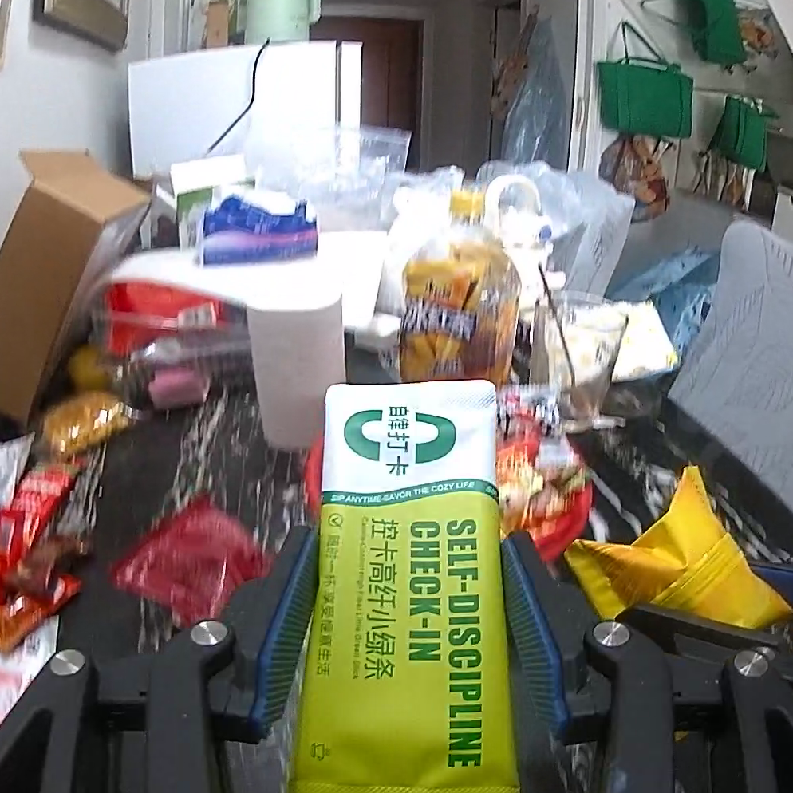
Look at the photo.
1. Would the robot find the paper roll too wide for its fingers, which open to 9 cm?
(1) No
(2) Yes
(1) No
2. hey, in this photo is the paper roll on the left or right side of the red basket at x=555, y=535?
(1) left
(2) right
(1) left
3. How far should the paper roll at x=297, y=333 move left/right, up/down and forward/back, in the camera's frame, to reach where the cardboard box at x=76, y=218 is?
(1) left: 20.6 cm, up: 11.1 cm and back: 2.0 cm
(2) right: 20.6 cm, up: 11.1 cm and back: 2.0 cm
(3) right: 20.6 cm, down: 11.1 cm and back: 2.0 cm
(4) left: 20.6 cm, down: 11.1 cm and back: 2.0 cm
(1) left: 20.6 cm, up: 11.1 cm and back: 2.0 cm
4. In this photo, which way must the red basket at x=555, y=535 travel vertically to reach the cardboard box at x=76, y=218: up or down?
(1) up
(2) down
(1) up
